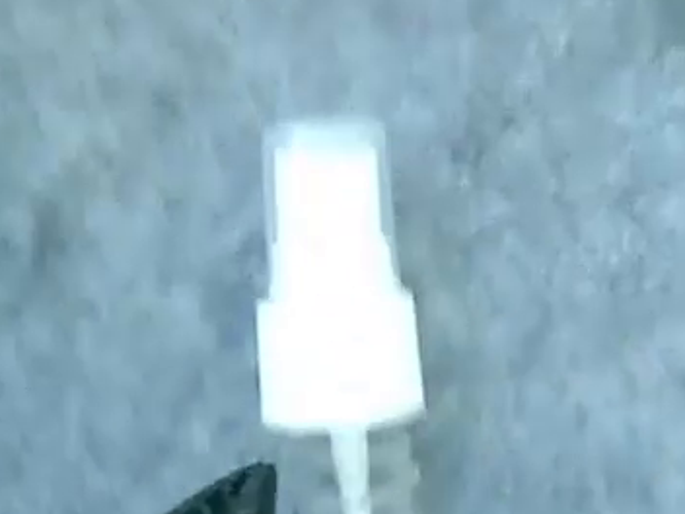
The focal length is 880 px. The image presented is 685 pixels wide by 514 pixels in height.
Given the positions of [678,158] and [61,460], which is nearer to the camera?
[678,158]

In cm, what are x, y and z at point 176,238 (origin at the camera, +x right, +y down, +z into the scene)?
(-2.6, -0.3, 13.7)

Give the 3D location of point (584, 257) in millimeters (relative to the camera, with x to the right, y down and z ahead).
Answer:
(35, 0, 128)

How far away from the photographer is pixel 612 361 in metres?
0.13

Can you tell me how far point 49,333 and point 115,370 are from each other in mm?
12

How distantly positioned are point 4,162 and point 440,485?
85mm

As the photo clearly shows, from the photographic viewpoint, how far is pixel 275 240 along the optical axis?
0.13m

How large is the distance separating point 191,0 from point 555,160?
58 millimetres

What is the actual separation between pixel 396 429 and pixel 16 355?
2.48 inches

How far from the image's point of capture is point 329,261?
0.426 feet

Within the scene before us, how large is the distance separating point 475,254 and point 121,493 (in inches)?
2.78

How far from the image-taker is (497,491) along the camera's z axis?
13.5 cm

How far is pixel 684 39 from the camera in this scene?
0.12m

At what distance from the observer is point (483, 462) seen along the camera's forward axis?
135 millimetres

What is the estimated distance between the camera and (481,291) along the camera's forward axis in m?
0.13

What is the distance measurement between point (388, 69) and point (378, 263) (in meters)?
0.03

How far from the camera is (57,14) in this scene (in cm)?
13.6

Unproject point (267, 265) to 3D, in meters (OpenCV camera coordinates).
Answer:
(-0.012, 0.001, 0.135)

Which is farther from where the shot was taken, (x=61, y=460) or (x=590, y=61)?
(x=61, y=460)

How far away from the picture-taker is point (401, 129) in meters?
0.13
